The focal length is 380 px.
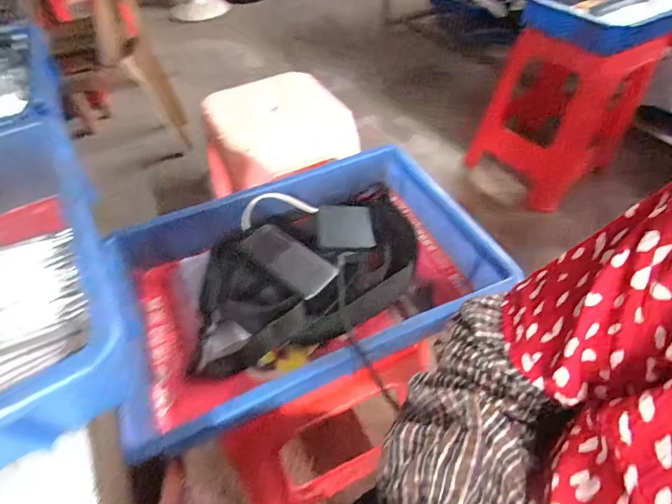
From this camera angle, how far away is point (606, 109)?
115.9 cm

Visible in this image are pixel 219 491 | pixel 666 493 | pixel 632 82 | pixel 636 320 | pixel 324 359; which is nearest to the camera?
pixel 666 493

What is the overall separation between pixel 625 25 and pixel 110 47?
1467 millimetres

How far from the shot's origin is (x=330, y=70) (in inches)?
78.35

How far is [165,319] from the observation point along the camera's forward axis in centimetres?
48.1

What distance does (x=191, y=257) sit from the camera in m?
0.540

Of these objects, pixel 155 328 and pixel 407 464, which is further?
pixel 155 328

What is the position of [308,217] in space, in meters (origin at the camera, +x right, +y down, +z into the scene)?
(-0.042, -0.051, 0.572)

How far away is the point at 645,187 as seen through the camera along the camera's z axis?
3.704 feet

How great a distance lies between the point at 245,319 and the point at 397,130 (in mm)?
1375

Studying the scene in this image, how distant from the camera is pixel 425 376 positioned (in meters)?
0.295

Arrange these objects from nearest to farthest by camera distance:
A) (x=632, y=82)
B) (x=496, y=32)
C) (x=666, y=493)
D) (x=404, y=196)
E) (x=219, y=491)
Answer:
(x=666, y=493), (x=404, y=196), (x=219, y=491), (x=632, y=82), (x=496, y=32)

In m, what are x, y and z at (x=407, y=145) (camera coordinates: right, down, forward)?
(0.288, -0.431, 1.543)

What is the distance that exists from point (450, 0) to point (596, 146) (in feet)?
4.794

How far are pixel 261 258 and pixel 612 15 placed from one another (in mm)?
1091

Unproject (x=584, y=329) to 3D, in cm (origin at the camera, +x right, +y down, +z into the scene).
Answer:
(13.7, 4.3, 21.0)

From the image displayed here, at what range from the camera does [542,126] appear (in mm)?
1259

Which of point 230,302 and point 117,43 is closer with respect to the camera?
point 230,302

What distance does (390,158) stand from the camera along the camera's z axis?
0.568 meters

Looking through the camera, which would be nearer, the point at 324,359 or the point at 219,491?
the point at 324,359

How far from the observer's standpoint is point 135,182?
1.391 m

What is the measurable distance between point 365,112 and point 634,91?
106.1 cm

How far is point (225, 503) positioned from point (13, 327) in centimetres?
64.5
